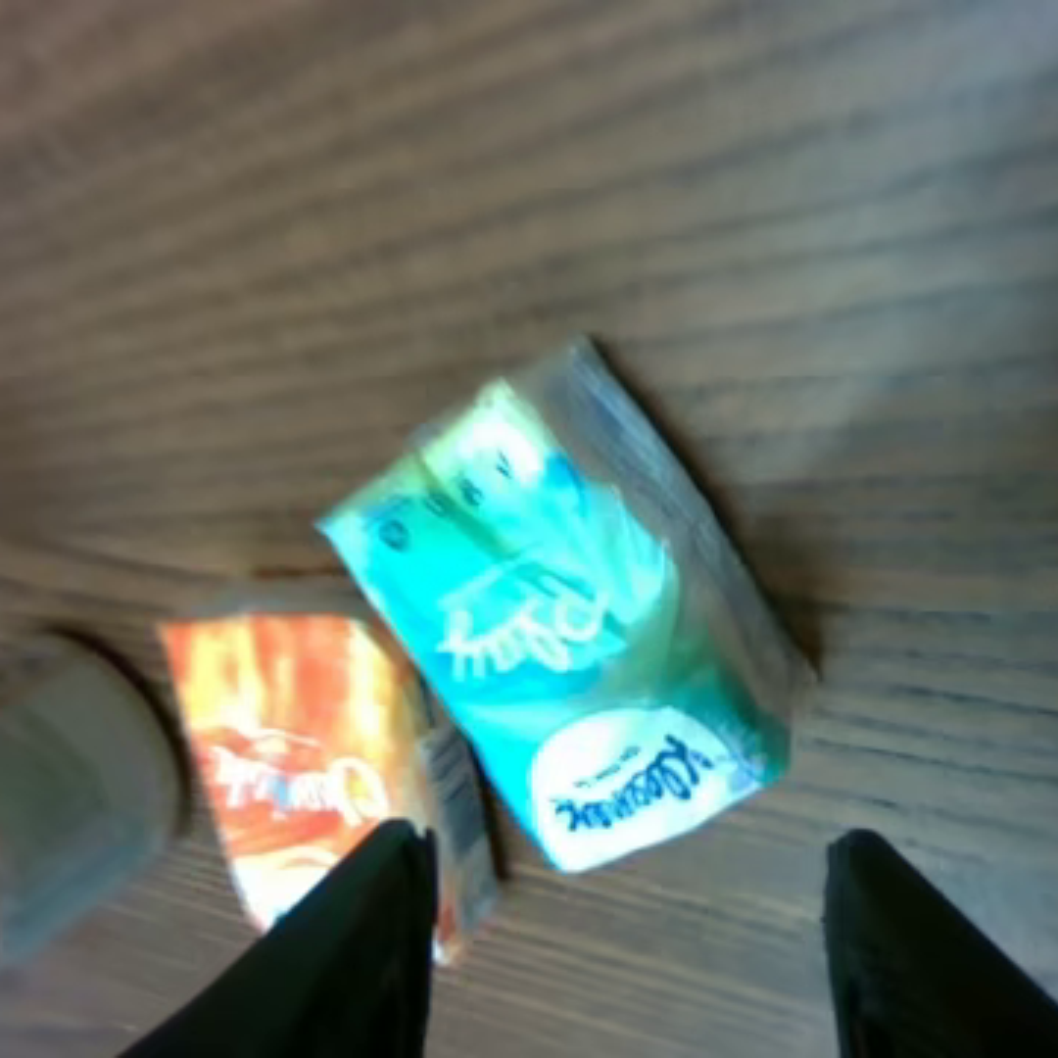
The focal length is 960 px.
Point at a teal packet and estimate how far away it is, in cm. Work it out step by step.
Location: (533, 548)
Opposite edges: (448, 418), (714, 814)
Apparent size = sqrt((714 - 448)**2 + (814 - 418)**2) = 477 px
Real size ~ 6.8 cm
Depth = focal length * real size / apparent size = 960 * 6.8 / 477 = 13.7 cm
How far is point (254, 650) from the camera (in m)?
0.176
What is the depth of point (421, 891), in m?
0.085
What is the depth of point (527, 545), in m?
0.137
